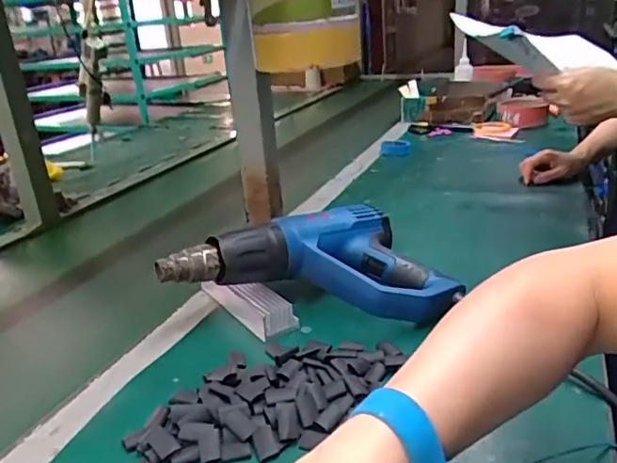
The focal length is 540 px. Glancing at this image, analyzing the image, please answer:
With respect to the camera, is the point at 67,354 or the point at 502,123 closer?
the point at 67,354

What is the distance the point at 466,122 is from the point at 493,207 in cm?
63.2

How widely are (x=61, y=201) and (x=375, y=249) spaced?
0.645 m

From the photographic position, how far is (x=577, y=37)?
0.880m

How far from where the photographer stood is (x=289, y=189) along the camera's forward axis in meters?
1.340

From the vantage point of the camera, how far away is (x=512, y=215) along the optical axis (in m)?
0.817

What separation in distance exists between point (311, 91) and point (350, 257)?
1.853 metres

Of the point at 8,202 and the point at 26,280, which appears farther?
the point at 8,202

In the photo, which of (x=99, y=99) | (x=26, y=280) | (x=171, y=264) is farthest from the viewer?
(x=99, y=99)

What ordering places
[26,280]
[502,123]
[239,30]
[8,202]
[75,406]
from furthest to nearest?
[502,123]
[8,202]
[26,280]
[239,30]
[75,406]

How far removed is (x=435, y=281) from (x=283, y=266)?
161 mm

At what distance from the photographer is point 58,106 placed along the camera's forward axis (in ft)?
7.581

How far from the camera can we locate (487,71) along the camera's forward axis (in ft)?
6.021

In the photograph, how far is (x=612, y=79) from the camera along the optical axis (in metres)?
0.611

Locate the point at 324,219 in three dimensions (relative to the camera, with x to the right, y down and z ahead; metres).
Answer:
(0.019, -0.014, 0.627)

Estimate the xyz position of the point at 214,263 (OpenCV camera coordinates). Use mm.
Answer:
(-96, 33, 560)

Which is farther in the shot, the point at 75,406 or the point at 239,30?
the point at 239,30

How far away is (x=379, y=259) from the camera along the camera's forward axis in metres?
0.610

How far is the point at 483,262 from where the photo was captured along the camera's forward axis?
29.57 inches

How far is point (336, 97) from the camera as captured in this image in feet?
7.969

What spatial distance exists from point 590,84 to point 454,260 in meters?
0.273

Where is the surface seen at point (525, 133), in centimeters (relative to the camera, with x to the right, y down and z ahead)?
(52.6, -23.8, 131.8)

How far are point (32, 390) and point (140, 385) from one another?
0.234 meters
